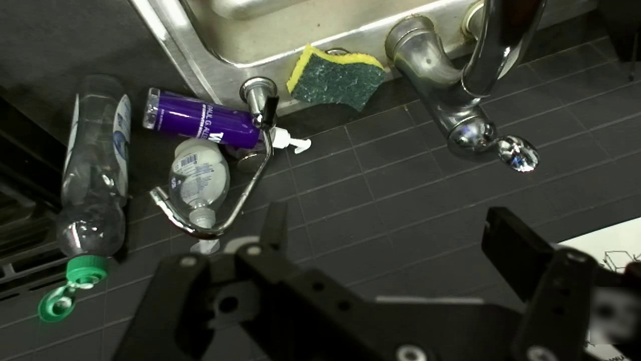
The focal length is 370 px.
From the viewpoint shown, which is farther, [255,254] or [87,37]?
[87,37]

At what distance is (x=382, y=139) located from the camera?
0.555 meters

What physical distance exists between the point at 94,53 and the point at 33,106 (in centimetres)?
10.6

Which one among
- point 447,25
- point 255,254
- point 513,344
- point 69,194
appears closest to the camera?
point 513,344

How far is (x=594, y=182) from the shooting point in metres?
0.472

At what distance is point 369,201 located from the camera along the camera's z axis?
0.529 m

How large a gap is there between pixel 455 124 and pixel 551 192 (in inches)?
8.44

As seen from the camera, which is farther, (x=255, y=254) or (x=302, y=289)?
(x=255, y=254)

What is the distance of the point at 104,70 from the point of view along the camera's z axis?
0.414 metres

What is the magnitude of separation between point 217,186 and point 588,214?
0.469 metres

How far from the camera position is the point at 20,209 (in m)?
0.451

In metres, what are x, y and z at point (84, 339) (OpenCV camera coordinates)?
(-0.325, 0.217, 0.503)

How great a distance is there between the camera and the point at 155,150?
529mm

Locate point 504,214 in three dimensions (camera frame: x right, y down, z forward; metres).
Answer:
(0.072, 0.013, 0.146)

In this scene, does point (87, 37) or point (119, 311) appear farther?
point (119, 311)

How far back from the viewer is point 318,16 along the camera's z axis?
1.415ft

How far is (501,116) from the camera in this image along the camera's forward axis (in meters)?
0.545

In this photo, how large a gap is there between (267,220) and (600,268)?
0.112 m

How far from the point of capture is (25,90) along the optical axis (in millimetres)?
409

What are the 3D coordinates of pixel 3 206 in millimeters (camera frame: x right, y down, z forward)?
(-384, 30, 443)

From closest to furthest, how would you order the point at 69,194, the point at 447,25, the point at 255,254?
the point at 255,254, the point at 69,194, the point at 447,25

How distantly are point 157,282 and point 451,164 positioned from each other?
1.607ft

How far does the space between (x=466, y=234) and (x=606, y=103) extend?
0.922 feet
